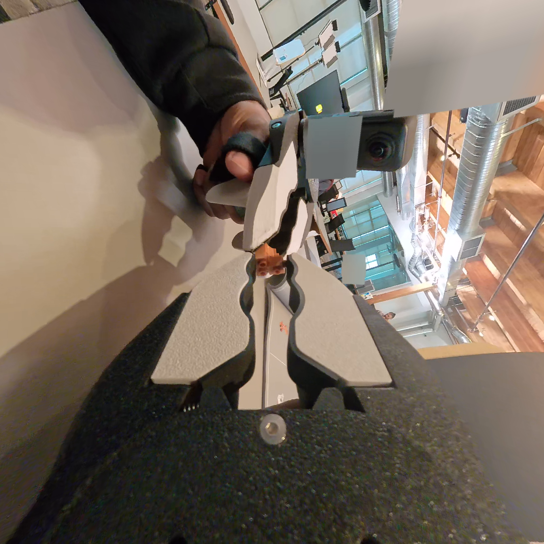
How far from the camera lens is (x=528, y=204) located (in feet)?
10.01

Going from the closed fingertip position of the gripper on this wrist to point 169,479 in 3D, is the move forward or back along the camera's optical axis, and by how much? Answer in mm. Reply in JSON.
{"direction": "back", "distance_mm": 102}

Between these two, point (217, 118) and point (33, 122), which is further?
point (217, 118)

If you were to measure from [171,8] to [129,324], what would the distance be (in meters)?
0.24

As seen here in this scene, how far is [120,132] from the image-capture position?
0.580 ft

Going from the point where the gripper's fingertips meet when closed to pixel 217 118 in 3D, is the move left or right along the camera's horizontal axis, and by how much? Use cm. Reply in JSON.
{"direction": "left", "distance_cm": 5.1}

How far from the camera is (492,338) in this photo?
4.84 m

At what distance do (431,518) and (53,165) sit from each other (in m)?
0.20

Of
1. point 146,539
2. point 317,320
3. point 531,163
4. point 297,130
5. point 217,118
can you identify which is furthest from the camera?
point 531,163

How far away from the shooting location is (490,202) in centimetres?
385.8

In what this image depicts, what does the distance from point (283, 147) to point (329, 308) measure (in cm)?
11.3

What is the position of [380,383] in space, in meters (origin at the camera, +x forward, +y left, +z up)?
(0.063, -0.030, -0.031)

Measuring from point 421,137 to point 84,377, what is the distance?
5.84 meters

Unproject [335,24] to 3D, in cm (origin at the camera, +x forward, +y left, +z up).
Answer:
(361.7, -101.3, 392.2)

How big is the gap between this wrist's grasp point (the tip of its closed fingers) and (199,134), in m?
0.17

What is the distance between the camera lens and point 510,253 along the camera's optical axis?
148.67 inches

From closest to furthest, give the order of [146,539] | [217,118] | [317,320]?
[146,539]
[317,320]
[217,118]

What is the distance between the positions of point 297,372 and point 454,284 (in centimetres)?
634.4

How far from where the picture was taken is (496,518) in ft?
0.14

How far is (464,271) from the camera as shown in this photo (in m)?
4.99

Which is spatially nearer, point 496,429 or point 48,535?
point 48,535

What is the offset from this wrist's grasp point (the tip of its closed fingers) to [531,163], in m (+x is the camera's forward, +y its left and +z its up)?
(2.941, -3.502, 1.463)

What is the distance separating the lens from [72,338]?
0.11 metres

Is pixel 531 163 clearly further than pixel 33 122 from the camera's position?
Yes

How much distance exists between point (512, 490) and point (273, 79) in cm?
531.7

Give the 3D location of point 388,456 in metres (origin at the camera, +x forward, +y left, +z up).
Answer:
(0.046, -0.023, -0.037)

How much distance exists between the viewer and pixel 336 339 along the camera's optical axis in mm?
75
